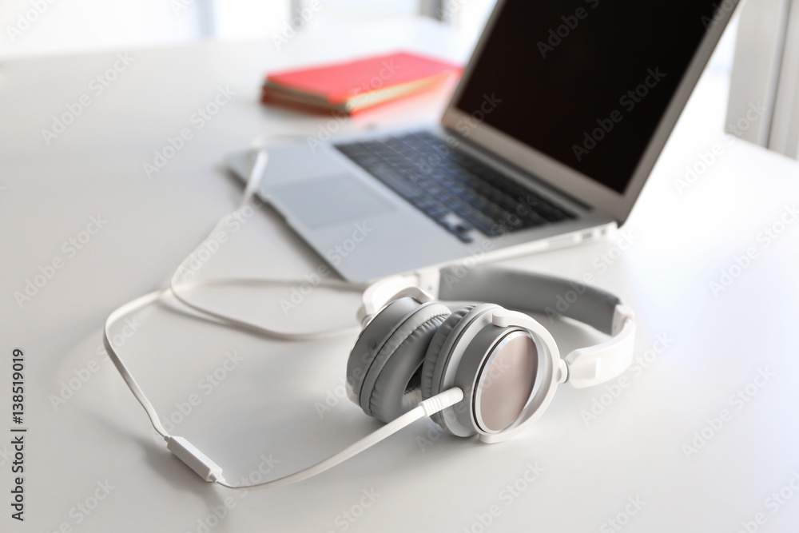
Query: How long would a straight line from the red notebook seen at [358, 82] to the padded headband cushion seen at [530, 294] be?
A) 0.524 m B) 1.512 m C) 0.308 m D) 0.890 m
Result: A
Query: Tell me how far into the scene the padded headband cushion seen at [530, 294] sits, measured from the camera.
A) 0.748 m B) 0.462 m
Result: A
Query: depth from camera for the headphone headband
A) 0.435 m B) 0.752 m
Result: B
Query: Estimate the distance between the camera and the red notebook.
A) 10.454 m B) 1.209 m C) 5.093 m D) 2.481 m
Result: B
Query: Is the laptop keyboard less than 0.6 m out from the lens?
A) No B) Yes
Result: A
